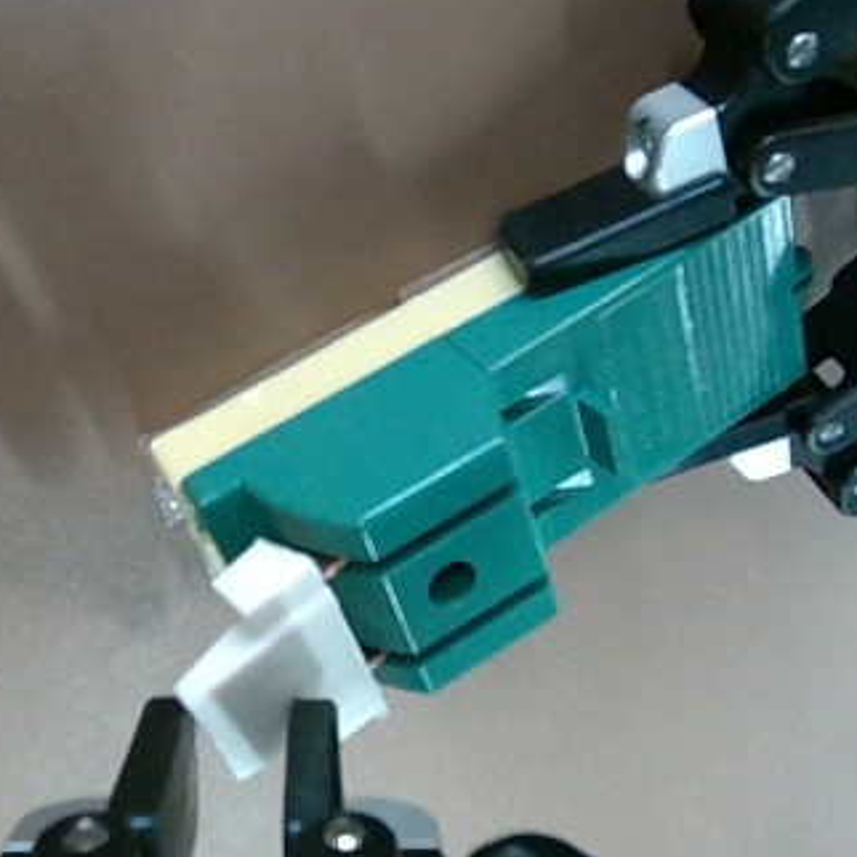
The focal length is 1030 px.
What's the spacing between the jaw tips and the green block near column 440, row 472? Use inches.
Close to 2.3 in.
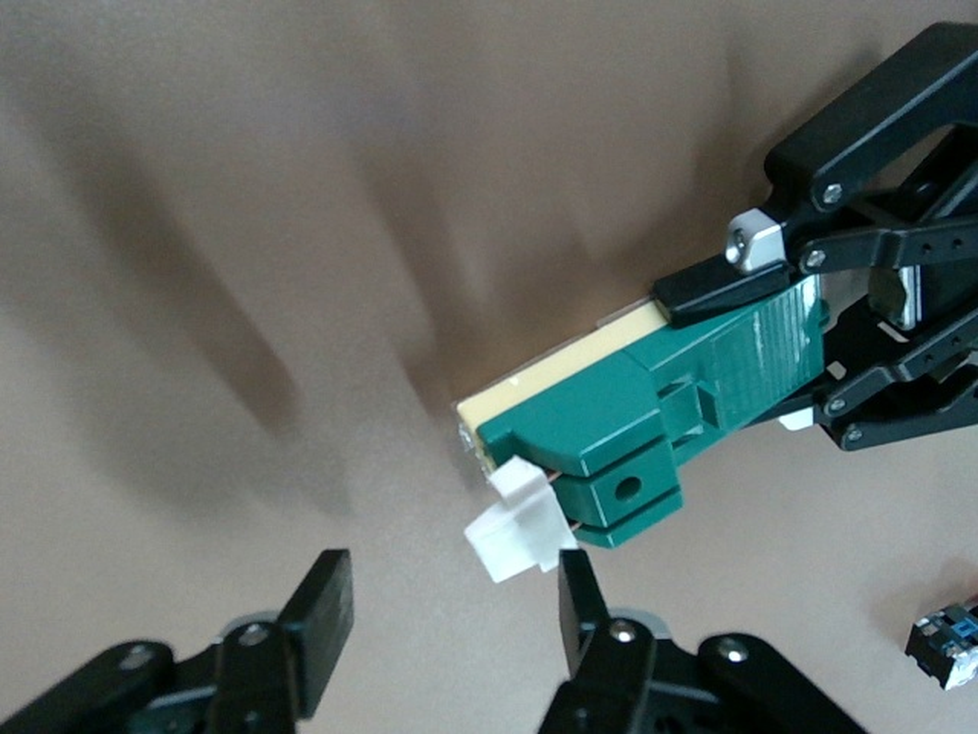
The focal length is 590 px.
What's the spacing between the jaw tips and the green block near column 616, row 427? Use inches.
Close to 2.5 in.
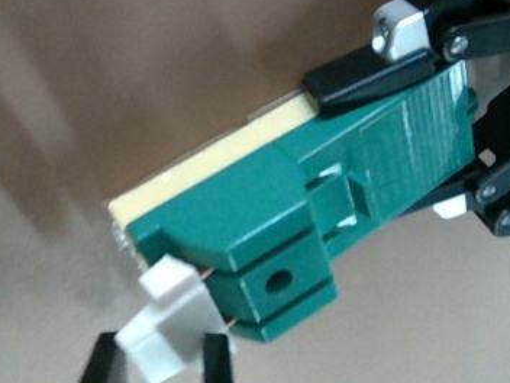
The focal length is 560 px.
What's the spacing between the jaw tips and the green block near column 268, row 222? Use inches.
Close to 2.2 in.
